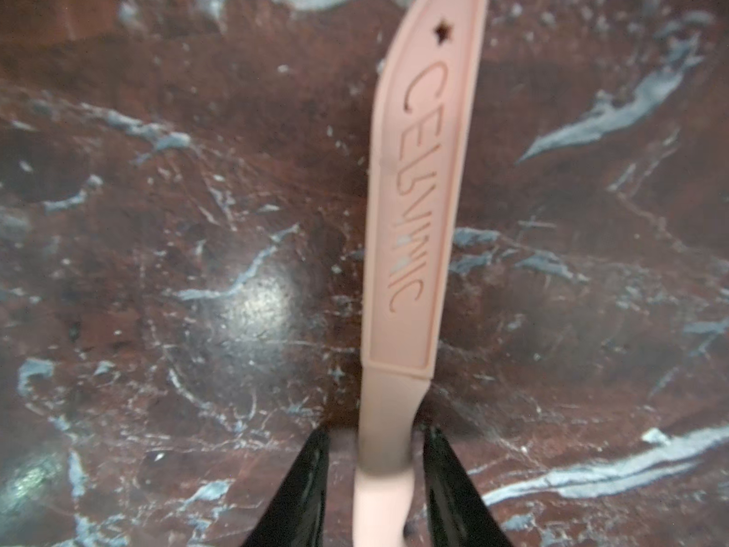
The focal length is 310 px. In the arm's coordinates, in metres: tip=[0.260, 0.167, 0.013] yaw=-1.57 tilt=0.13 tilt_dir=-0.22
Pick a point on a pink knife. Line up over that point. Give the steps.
Pink knife: pixel (412, 212)
Spot straight below the gripper: (376, 443)
Gap right in the image ≈ 0.008 m
Gap up in the image ≈ 0.067 m
Image right, in the arm's axes = (cos(yaw), sin(yaw)) = (cos(-1.57), sin(-1.57)) = (0.001, -1.000)
Image up, in the arm's axes = (-sin(yaw), cos(yaw)) = (1.000, 0.001)
Move = gap right × image right + gap up × image up = 0.008 × (0.001, -1.000) + 0.067 × (1.000, 0.001) = (0.067, -0.008) m
Target = tip + move = (0.260, 0.167) + (0.067, -0.008) = (0.327, 0.159) m
Distance to move = √(0.067² + (-0.008)²) = 0.067 m
Lined up before the move (within 0.02 m)? 0.067 ≥ 0.02, so no
